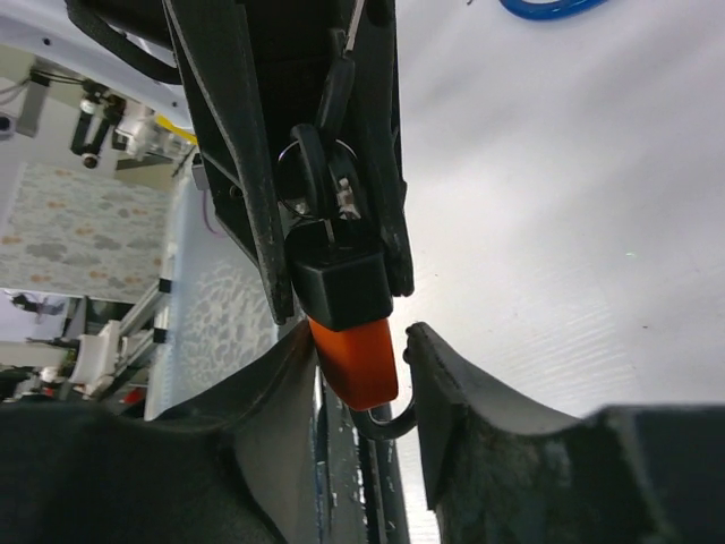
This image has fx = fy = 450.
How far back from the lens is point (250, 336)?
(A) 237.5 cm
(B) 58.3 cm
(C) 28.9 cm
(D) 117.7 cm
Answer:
(B)
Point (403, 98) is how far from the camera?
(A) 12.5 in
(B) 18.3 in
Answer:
(B)
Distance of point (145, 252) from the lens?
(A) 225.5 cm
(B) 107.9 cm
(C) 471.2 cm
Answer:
(A)
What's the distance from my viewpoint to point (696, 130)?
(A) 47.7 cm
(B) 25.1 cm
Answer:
(B)
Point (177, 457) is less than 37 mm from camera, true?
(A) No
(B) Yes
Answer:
(A)
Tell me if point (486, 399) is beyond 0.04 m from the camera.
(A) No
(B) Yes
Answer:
(B)
